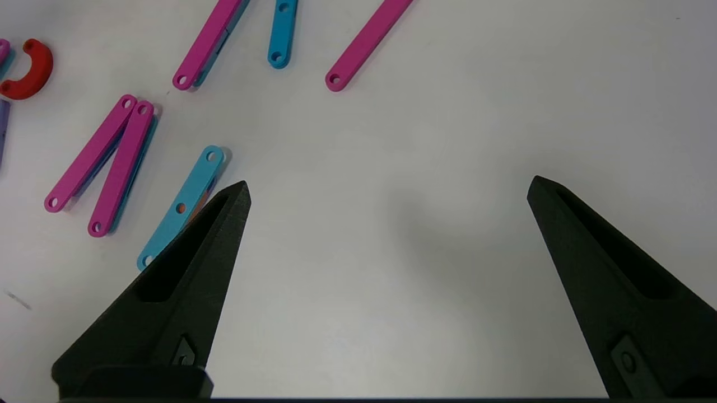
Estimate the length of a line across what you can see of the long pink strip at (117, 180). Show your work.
Real size ~ 12.9 cm
Endpoints: (96, 236), (147, 102)
Size in the image = sqrt((147 - 96)**2 + (236 - 102)**2) = 143 px
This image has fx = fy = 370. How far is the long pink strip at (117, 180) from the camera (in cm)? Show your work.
Depth = focal length * real size / size in the image = 370 * 12.9 / 143 = 33.4 cm
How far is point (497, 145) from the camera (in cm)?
27.5
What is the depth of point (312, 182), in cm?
29.6
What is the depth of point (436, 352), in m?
0.250
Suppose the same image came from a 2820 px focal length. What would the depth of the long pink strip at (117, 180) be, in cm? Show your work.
Depth = focal length * real size / size in the image = 2820 * 12.9 / 143 = 254.4 cm
